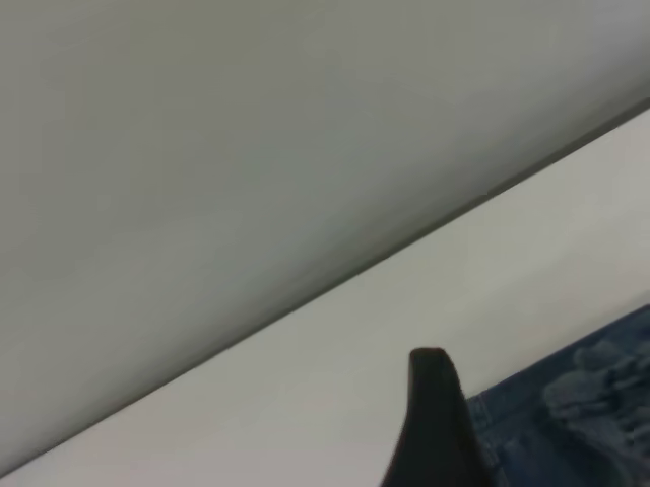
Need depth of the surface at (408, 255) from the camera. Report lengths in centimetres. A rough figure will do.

around 48cm

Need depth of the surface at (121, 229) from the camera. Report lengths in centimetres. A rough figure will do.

around 39cm

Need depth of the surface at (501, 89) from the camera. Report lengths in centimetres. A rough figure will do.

around 43cm

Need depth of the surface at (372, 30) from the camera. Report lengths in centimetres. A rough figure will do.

around 34cm

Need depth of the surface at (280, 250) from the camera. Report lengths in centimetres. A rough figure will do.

around 47cm

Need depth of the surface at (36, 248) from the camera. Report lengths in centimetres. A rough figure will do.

around 37cm

